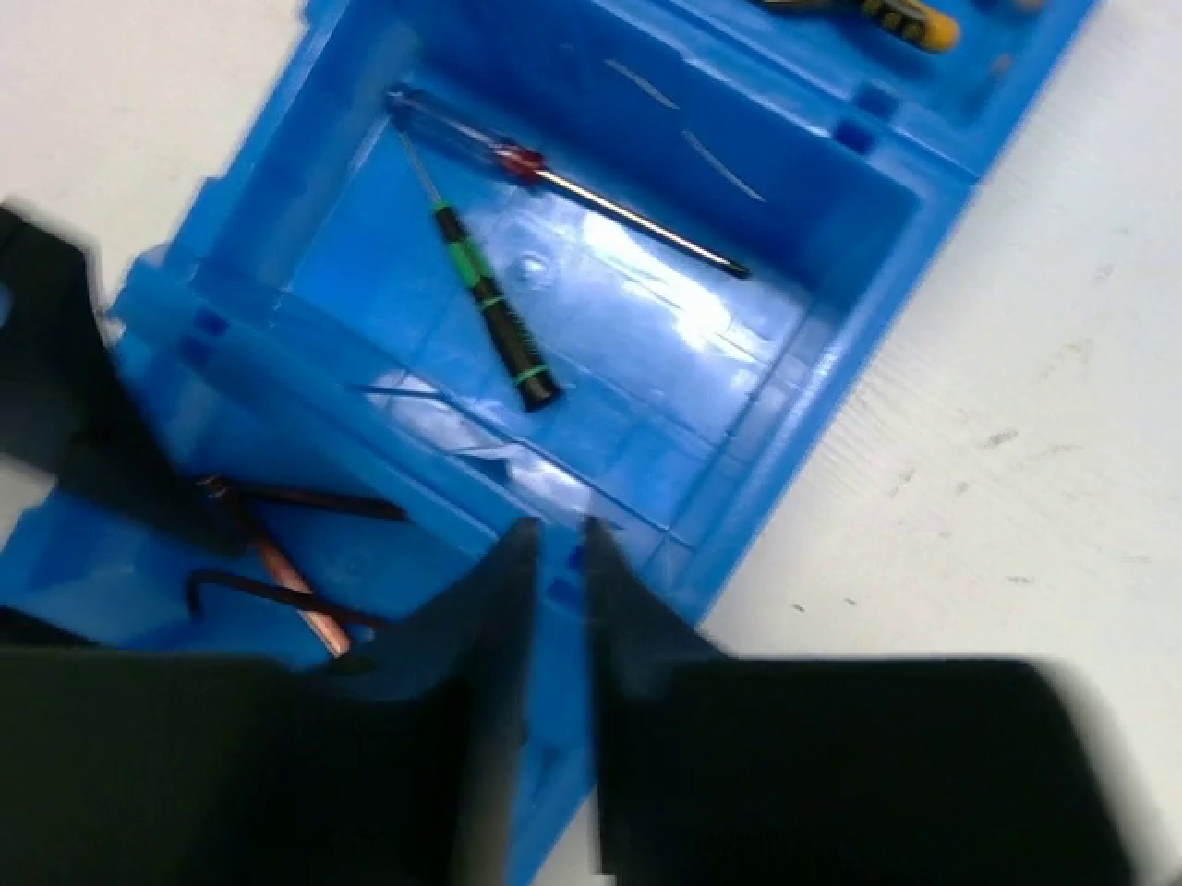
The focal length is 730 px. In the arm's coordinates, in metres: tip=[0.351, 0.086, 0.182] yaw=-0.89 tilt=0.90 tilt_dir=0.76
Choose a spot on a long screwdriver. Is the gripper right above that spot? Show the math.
Long screwdriver: at (420, 111)
Going straight down, the gripper lands at: (613, 494)
Gap right in the picture ≈ -0.085 m
Gap up in the picture ≈ 0.167 m
Picture right, in the arm's axes = (cos(yaw), sin(yaw)) = (cos(-0.89), sin(-0.89)) = (0.629, -0.777)
Picture up, in the arm's axes = (-sin(yaw), cos(yaw)) = (0.777, 0.629)
Move = gap right * picture right + gap up * picture up = -0.085 * (0.629, -0.777) + 0.167 * (0.777, 0.629) = (0.076, 0.171) m
New position = tip + move = (0.351, 0.086) + (0.076, 0.171) = (0.427, 0.257) m
Length of the move = sqrt(0.076^2 + 0.171^2) = 0.187 m
Lined up (within 0.02 m)? 0.187 >= 0.02, so no
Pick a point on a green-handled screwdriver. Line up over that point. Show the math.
Green-handled screwdriver: at (530, 377)
Going straight down, the gripper lands at: (613, 494)
Gap right in the picture ≈ -0.034 m
Gap up in the picture ≈ 0.048 m
Picture right, in the arm's axes = (cos(yaw), sin(yaw)) = (cos(-0.89), sin(-0.89)) = (0.629, -0.777)
Picture up, in the arm's axes = (-sin(yaw), cos(yaw)) = (0.777, 0.629)
Move = gap right * picture right + gap up * picture up = -0.034 * (0.629, -0.777) + 0.048 * (0.777, 0.629) = (0.016, 0.057) m
New position = tip + move = (0.351, 0.086) + (0.016, 0.057) = (0.367, 0.143) m
Length of the move = sqrt(0.016^2 + 0.057^2) = 0.059 m
Lined up before the move (within 0.02 m)? 0.059 >= 0.02, so no
